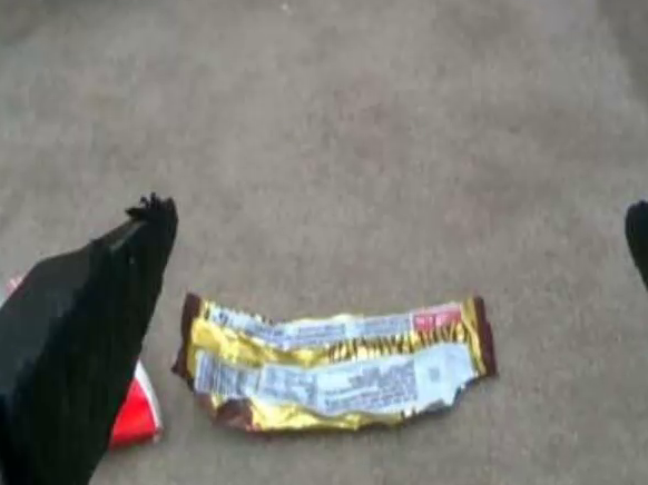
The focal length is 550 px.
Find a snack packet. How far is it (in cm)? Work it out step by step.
Position in the image: (344, 373)
Edges: (176, 362), (496, 365)
Size in pixels = √((496 - 176)² + (365 - 362)²) = 320 px
True size ≈ 20.5 cm
Depth = focal length · true size / size in pixels = 550 · 20.5 / 320 = 35.2 cm
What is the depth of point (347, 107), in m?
0.593
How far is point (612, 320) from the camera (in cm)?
37.3
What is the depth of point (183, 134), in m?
0.592
